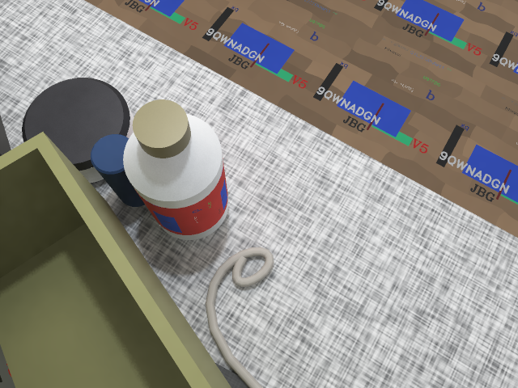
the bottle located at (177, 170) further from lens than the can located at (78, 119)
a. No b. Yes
a

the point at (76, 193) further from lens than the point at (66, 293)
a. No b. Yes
a

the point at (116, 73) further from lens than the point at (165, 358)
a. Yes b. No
a

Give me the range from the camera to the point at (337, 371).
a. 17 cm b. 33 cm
b

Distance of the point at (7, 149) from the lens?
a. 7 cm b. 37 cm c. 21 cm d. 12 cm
b

